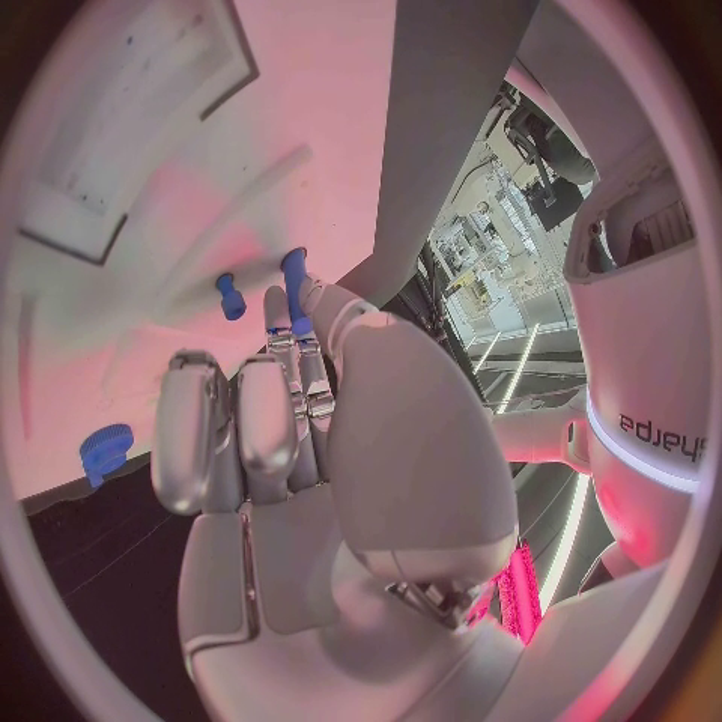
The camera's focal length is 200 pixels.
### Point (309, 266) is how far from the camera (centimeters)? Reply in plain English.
The distance between the camera and point (309, 266) comes out to 16.0 centimetres.

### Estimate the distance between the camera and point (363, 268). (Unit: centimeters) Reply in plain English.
The depth of point (363, 268) is 25.7 centimetres.

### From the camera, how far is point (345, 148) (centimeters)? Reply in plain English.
From where the picture was taken, point (345, 148) is about 8.7 centimetres away.

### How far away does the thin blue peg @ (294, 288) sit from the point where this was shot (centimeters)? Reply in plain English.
The camera is separated from the thin blue peg @ (294, 288) by 12.5 centimetres.

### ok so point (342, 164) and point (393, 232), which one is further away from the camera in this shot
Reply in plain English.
Of the two, point (342, 164) and point (393, 232), the farther is point (393, 232).

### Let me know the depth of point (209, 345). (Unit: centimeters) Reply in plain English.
The camera sees point (209, 345) at a depth of 14.3 centimetres.

